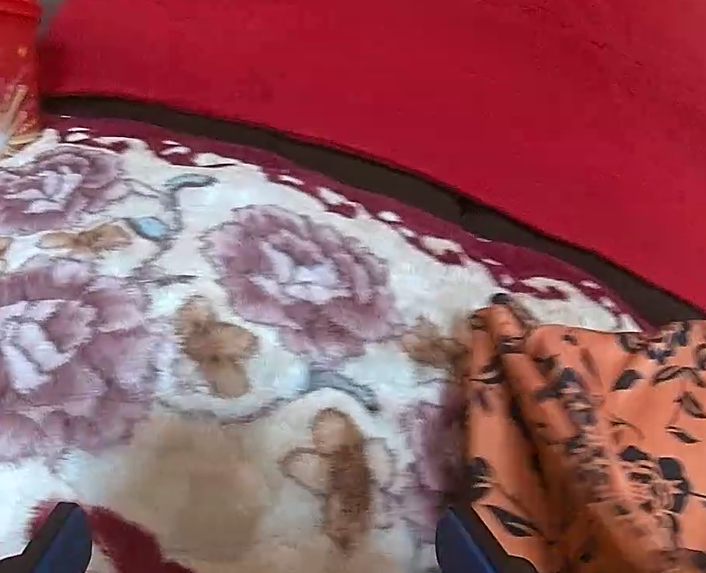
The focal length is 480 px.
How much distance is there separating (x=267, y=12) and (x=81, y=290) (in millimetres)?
362

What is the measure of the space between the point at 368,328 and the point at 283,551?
14.9 centimetres

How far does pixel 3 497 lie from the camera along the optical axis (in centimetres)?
13.9

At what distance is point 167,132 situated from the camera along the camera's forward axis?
0.42m

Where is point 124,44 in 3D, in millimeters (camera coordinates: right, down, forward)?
(-225, -274, 429)

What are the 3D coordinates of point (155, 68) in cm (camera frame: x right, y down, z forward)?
(-18.9, -23.7, 43.4)

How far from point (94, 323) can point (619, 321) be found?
0.41 m

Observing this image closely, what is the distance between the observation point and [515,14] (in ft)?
1.48

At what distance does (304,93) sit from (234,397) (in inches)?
13.22

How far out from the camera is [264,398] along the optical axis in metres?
0.23

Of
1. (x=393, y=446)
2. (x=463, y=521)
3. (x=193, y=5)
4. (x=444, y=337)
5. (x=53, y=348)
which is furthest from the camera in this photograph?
(x=193, y=5)

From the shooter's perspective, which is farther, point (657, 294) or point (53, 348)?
point (657, 294)

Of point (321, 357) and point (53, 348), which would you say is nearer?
point (53, 348)

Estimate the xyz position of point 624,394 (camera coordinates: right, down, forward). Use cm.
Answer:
(16.5, 5.4, 24.9)

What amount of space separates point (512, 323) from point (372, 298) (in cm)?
9.3

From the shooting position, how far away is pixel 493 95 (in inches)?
17.96

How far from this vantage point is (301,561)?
177 mm

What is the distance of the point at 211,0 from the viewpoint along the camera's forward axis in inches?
17.08

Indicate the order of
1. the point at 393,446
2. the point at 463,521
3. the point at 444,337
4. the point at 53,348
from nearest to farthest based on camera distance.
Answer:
the point at 463,521 < the point at 53,348 < the point at 393,446 < the point at 444,337

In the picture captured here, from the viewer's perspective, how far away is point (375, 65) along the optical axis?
0.45 metres

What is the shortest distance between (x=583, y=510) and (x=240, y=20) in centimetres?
50.1

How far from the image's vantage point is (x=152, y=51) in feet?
1.42
